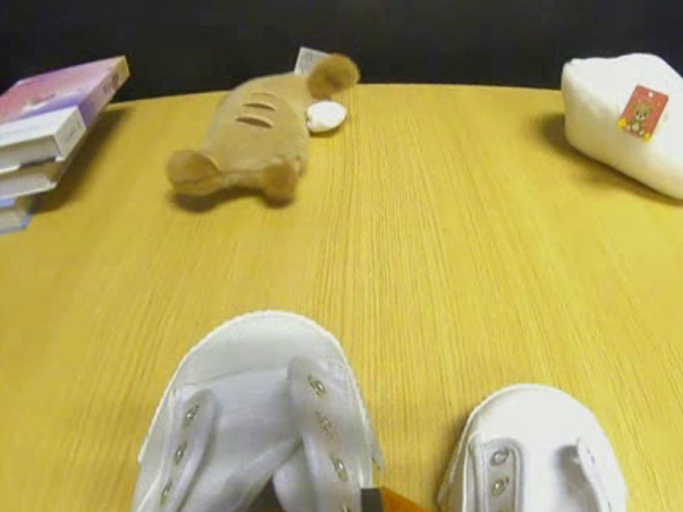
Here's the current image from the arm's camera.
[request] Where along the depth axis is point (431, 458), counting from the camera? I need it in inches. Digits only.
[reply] 10.0
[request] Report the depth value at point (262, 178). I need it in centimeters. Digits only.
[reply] 44.4
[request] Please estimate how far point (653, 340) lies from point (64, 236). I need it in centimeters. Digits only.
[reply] 49.4
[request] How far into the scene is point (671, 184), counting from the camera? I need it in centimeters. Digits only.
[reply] 42.7
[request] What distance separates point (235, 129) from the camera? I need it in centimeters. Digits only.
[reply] 44.7
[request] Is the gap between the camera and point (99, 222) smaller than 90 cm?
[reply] yes
